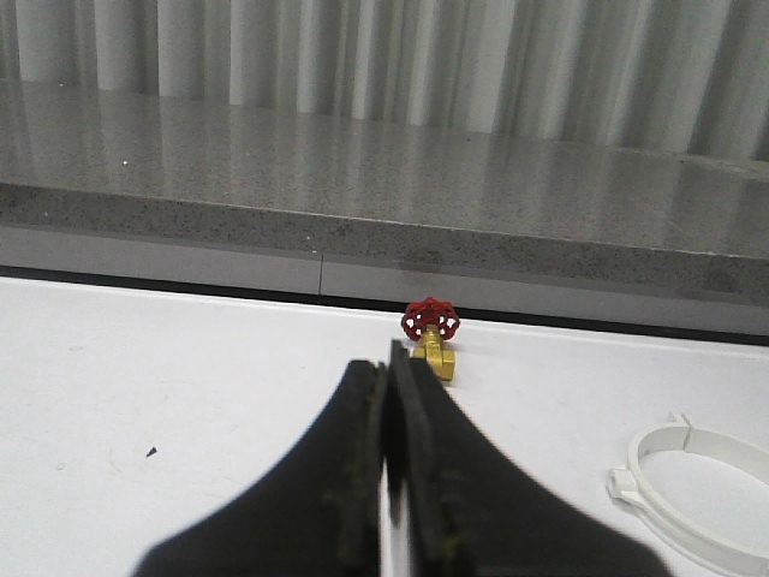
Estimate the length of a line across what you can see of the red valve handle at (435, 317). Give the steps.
Real size ≈ 5.1 cm
Edges: (401, 319), (458, 317)
Apparent size = sqrt((458 - 401)^2 + (319 - 317)^2) = 57 px
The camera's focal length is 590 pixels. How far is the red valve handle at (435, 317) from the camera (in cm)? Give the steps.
Distance = focal length * real size / apparent size = 590 * 5.1 / 57 = 52.8 cm
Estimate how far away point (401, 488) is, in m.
0.095
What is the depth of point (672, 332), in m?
0.611
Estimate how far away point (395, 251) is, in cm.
56.8
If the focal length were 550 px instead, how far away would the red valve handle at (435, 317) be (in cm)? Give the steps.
Distance = focal length * real size / apparent size = 550 * 5.1 / 57 = 49.2 cm
